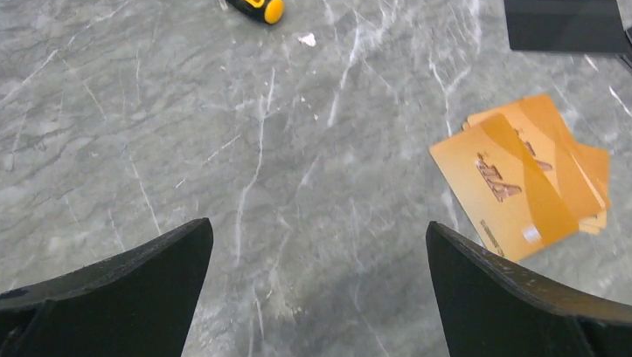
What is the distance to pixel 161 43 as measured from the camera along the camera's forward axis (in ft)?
0.887

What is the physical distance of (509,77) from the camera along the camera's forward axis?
10.19 inches

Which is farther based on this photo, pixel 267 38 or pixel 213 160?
pixel 267 38

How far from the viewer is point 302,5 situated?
280mm

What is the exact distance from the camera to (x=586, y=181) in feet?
0.751

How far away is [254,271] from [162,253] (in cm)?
11.3

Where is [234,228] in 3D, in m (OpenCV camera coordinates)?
(-0.048, 0.030, 0.226)

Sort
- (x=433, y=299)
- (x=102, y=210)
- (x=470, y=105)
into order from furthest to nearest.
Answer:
(x=470, y=105) > (x=102, y=210) > (x=433, y=299)

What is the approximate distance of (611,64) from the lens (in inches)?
10.29

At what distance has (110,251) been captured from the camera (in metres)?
0.222

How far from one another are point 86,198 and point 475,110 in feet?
0.833

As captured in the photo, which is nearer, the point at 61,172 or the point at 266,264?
the point at 266,264

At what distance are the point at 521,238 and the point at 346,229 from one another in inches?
4.08

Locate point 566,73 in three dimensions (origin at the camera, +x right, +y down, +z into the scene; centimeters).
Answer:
(17.8, -7.5, 25.9)

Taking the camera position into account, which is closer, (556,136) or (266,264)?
(266,264)

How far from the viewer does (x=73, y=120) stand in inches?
9.88

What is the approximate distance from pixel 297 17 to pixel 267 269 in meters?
0.180

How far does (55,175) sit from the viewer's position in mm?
239

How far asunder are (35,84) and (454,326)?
29.4 cm

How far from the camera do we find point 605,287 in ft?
0.691

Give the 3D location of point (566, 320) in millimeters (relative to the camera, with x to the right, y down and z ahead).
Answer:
(41, 23, 59)

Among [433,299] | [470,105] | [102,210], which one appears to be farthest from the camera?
[470,105]

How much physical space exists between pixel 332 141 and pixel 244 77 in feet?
0.252
